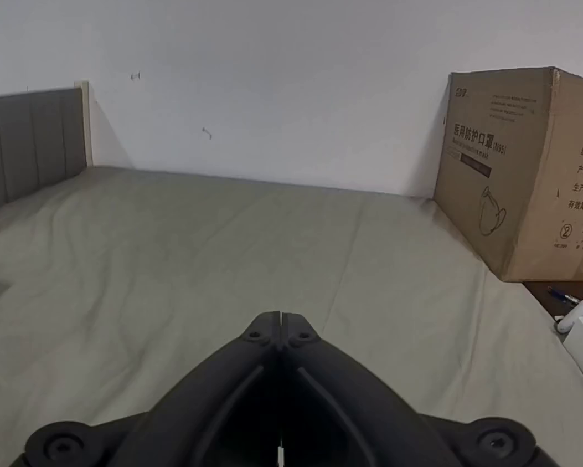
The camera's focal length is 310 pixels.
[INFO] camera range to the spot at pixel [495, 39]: 900 millimeters
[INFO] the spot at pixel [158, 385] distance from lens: 362 millimeters
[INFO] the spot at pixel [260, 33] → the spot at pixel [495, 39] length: 931 millimeters
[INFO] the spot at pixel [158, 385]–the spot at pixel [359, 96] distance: 1086 millimeters
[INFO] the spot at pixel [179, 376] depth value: 385 millimeters
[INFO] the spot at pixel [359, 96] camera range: 1072 millimeters
